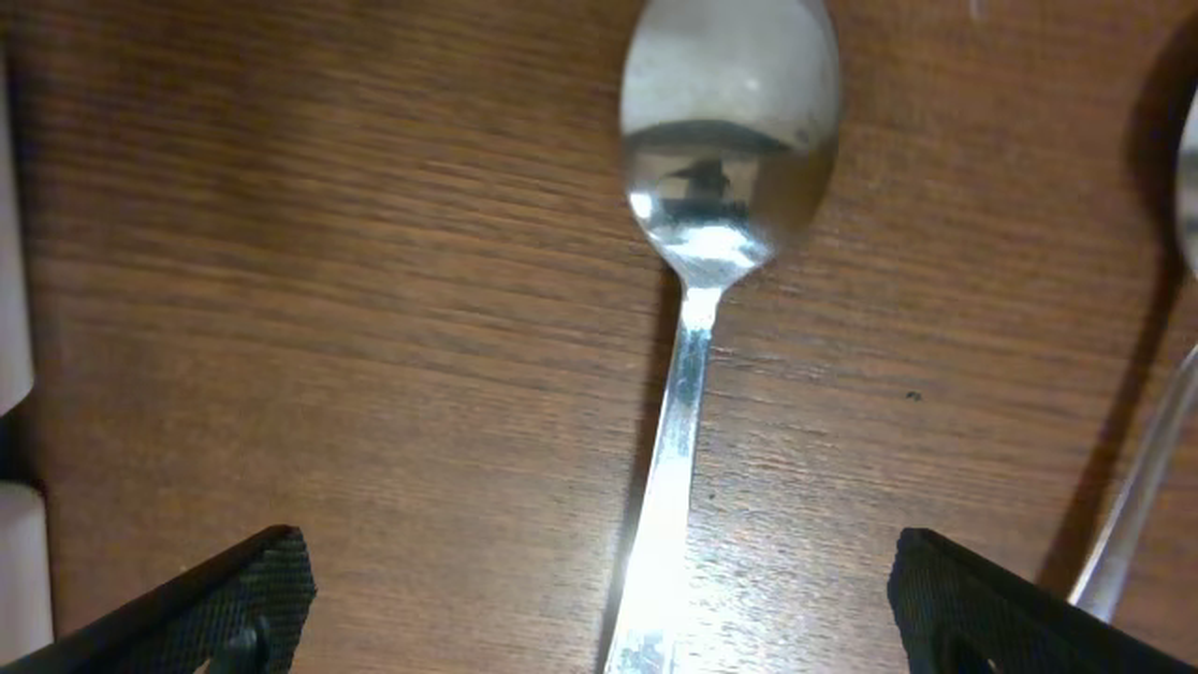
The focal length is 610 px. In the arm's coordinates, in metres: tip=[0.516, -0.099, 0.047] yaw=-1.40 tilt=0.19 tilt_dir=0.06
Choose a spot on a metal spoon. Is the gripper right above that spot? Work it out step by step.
Metal spoon: pixel (730, 109)
Going straight down, the gripper lands at: (589, 429)
Offset right in the picture ~ 0.025 m
Offset up in the picture ~ 0.071 m
Picture right, in the arm's axes = (cos(yaw), sin(yaw)) = (cos(-1.40), sin(-1.40)) = (0.170, -0.985)
Picture up, in the arm's axes = (-sin(yaw), cos(yaw)) = (0.985, 0.170)
Move = offset right * picture right + offset up * picture up = 0.025 * (0.170, -0.985) + 0.071 * (0.985, 0.170) = (0.074, -0.013) m
Target = tip + move = (0.516, -0.099) + (0.074, -0.013) = (0.590, -0.112) m
Distance to move = sqrt(0.074**2 + (-0.013)**2) = 0.075 m
Lined up (within 0.02 m)? 0.075 >= 0.02, so no
